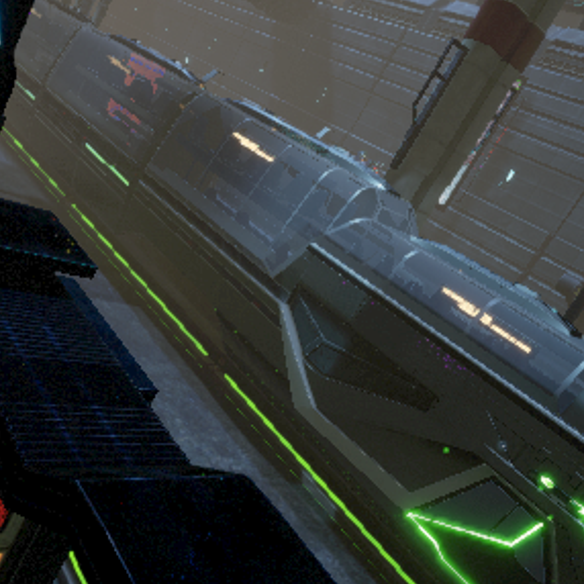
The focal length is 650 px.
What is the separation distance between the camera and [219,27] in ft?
145

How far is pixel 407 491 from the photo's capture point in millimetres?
12576

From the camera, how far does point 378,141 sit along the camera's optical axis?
3518cm

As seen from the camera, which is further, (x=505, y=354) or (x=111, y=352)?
(x=505, y=354)

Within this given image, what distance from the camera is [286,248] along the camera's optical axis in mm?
17311

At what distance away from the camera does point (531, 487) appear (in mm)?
10950

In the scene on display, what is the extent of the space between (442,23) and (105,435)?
114ft

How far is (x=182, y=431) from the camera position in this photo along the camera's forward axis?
1352 cm

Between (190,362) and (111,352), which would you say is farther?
(190,362)

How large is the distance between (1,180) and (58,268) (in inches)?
754

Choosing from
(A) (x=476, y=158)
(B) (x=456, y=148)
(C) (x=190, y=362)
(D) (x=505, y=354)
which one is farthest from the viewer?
(A) (x=476, y=158)

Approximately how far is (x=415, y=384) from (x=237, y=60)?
3547cm

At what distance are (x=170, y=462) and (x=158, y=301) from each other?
1520 centimetres

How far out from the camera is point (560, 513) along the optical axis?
10680 millimetres

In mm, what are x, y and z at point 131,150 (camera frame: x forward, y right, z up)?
(21808, -5660, 4951)

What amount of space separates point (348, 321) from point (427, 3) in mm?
27417

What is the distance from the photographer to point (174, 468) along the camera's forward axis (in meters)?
3.59

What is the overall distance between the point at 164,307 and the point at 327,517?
7.45 meters

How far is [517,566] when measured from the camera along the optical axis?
11387 millimetres

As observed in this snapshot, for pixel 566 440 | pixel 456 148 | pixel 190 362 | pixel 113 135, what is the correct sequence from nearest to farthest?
pixel 566 440 → pixel 190 362 → pixel 456 148 → pixel 113 135

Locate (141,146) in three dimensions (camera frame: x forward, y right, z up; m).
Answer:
(21.84, -5.30, 5.09)

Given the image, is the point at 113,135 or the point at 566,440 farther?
the point at 113,135

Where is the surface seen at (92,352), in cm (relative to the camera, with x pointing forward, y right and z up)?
(438, -140, -42)
